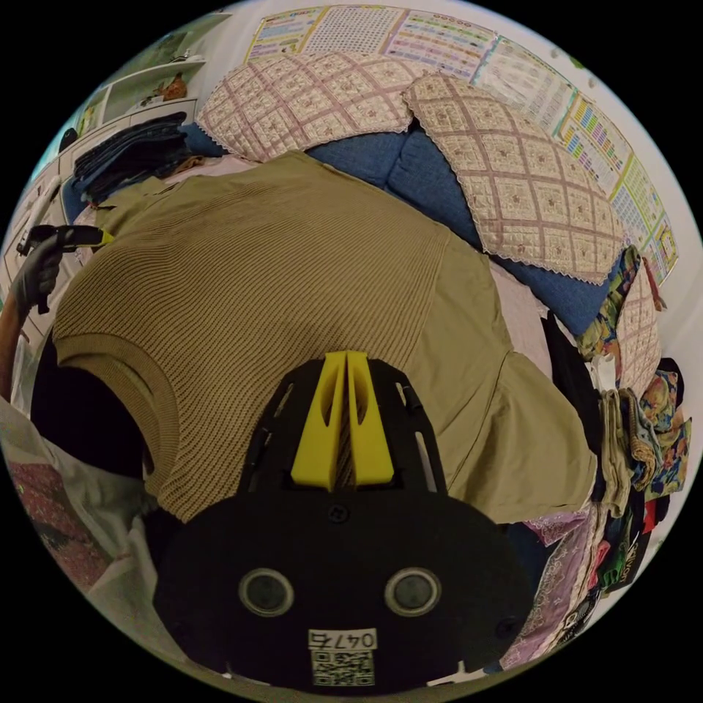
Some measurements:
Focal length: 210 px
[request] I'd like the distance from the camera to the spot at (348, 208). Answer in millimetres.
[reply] 418 mm.
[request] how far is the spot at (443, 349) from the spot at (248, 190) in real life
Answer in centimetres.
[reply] 53.8 cm.
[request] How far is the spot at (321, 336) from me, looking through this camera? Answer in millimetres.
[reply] 230 mm.
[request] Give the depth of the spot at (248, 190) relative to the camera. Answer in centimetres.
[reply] 35.0 cm.
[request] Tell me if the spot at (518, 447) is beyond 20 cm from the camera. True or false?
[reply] True.
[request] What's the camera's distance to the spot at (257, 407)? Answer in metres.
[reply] 0.173 m.
